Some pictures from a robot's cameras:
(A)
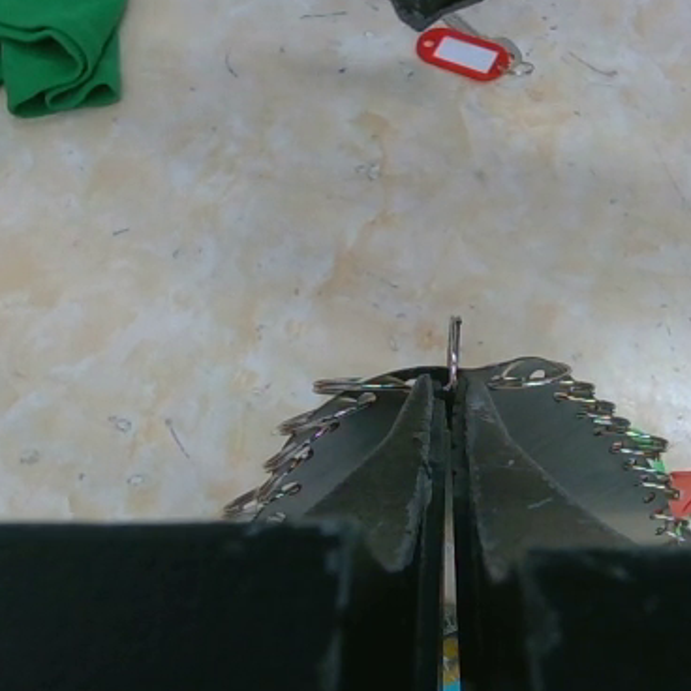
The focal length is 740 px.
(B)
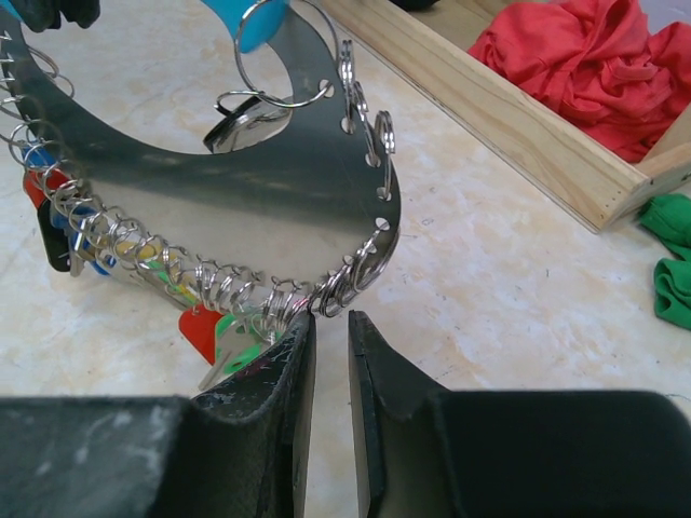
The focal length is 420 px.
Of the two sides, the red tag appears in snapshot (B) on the left.
